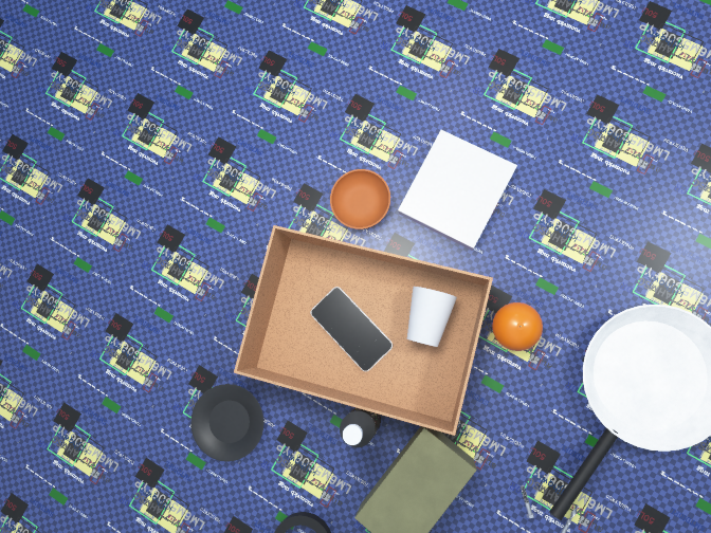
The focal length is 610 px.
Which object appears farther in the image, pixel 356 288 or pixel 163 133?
pixel 163 133

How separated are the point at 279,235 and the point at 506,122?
0.47 metres

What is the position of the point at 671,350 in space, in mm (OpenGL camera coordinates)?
(544, -145, -1056)

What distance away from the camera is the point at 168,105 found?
123.7cm

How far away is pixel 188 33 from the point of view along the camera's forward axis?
4.098 ft

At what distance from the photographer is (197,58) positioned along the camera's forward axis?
1240mm

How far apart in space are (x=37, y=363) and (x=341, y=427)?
0.65 metres

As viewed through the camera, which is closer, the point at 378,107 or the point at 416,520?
the point at 416,520

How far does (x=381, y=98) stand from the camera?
118.0 cm

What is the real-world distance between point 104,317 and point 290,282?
381 mm

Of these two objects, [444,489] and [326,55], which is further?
[326,55]

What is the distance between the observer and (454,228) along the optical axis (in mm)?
1097

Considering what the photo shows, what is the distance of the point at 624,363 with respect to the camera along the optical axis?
1.06m

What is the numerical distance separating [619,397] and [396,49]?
75.9cm

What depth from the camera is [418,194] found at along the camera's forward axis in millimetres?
1113

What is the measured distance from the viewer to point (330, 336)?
113.8cm

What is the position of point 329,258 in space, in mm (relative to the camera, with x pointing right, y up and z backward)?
(-49, 15, -1155)
